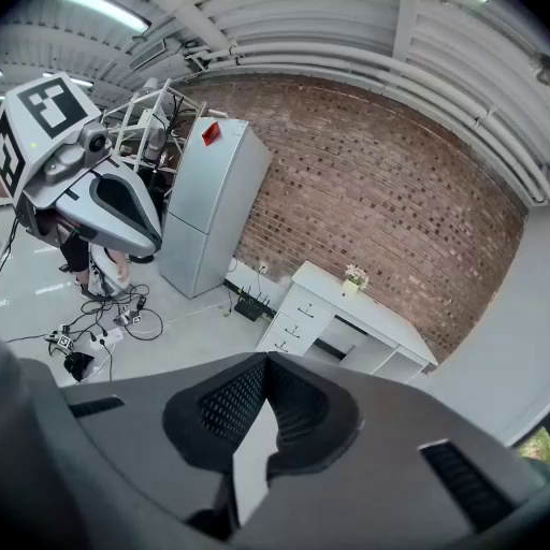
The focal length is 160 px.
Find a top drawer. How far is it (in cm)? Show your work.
Location: (300, 306)
Edges: (286, 296), (325, 324)
Span in the image = sqrt((325 - 286)^2 + (324 - 296)^2) = 48 px
Actual span ≈ 32.8 cm
Distance = focal length * actual span / span in the image = 160 * 32.8 / 48 = 109.3 cm
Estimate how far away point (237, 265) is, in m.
1.866
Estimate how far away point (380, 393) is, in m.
0.049
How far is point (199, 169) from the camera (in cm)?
107.5
